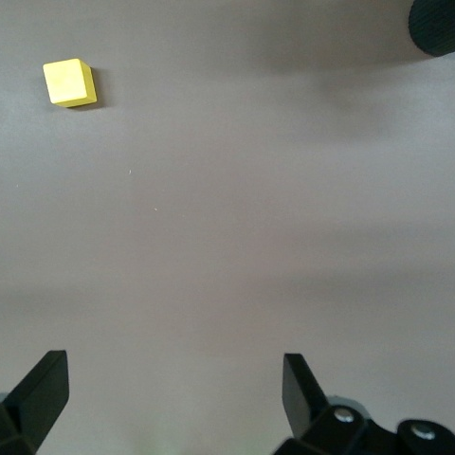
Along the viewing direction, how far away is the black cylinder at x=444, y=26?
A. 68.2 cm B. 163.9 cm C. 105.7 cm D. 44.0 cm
D. 44.0 cm
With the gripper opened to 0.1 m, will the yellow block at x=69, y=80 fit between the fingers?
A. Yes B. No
A. Yes
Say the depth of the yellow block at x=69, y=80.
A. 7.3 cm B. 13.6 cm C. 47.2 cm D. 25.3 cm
C. 47.2 cm
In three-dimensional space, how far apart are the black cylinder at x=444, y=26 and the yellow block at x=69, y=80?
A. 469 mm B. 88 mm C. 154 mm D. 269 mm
A. 469 mm
